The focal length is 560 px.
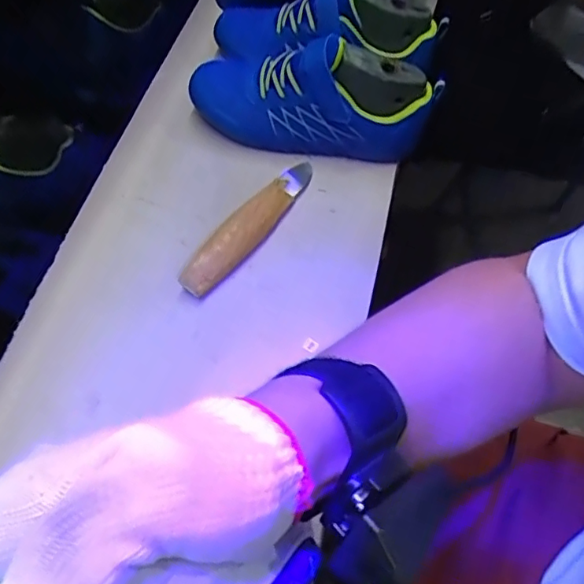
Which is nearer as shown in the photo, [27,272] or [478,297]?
[478,297]

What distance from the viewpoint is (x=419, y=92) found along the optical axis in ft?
1.60

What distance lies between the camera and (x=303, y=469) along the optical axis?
0.690 feet

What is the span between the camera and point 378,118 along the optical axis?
1.624 ft

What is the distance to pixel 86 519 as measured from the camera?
5.76 inches

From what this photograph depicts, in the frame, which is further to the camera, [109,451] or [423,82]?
[423,82]

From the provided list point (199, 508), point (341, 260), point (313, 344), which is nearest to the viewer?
point (199, 508)

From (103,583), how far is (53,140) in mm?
475

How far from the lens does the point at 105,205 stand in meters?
0.49

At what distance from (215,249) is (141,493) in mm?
306

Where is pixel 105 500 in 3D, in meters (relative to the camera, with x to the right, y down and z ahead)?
(-0.050, 0.056, 0.150)

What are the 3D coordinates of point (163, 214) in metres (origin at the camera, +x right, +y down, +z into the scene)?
(-0.114, -0.068, 0.490)

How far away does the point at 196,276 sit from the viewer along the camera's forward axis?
0.44 meters

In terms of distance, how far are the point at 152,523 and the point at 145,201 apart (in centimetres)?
38.2

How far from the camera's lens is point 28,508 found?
15.9 cm

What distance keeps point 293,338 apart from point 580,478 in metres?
0.26

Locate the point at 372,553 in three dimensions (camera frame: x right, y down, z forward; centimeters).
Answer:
(3.1, 10.1, 21.8)

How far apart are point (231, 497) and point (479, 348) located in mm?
183

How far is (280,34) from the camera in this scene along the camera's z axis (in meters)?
0.56

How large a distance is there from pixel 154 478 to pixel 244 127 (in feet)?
1.37

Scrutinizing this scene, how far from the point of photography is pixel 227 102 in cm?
52.1

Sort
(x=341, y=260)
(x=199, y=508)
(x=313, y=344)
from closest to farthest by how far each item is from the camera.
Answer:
1. (x=199, y=508)
2. (x=313, y=344)
3. (x=341, y=260)
